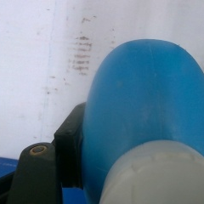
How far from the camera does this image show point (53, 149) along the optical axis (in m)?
0.075

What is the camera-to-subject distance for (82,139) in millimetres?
82

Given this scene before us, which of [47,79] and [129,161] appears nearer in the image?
[129,161]

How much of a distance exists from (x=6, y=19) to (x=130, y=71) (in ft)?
1.236

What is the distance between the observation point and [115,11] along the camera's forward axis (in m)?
0.339

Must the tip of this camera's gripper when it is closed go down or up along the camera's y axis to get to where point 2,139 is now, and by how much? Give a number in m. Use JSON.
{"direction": "down", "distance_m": 0.069}

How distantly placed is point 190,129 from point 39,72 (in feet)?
1.141

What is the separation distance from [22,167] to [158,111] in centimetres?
5.3

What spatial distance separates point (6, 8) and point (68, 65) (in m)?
0.158

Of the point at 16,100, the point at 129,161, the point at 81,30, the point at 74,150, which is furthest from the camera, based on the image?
the point at 16,100

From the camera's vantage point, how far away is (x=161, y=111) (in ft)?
0.234

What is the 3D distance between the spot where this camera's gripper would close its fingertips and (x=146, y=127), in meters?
0.042

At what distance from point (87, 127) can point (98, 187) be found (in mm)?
25

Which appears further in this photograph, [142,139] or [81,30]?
[81,30]

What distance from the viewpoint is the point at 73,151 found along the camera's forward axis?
0.078 metres

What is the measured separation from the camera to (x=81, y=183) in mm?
81

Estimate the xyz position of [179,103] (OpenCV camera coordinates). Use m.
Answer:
(0.032, 0.001, 0.073)

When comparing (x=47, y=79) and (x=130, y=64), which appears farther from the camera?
(x=47, y=79)

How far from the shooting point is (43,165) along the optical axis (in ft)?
0.217

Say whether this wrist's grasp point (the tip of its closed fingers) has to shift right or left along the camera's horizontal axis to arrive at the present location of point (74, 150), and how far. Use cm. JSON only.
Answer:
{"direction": "left", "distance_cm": 3.6}

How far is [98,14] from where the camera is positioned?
1.130 feet

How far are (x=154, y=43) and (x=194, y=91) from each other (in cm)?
3.3

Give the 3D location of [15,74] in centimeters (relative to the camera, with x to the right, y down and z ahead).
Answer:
(-16.5, -5.4, 38.2)

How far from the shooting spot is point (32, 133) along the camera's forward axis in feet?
1.273

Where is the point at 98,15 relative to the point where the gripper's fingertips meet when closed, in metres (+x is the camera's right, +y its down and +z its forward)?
(-0.031, -0.167, 0.234)

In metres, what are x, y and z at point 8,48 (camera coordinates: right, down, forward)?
(-0.178, -0.104, 0.380)

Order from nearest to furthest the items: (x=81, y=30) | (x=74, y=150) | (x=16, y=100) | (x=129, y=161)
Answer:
(x=129, y=161) < (x=74, y=150) < (x=81, y=30) < (x=16, y=100)
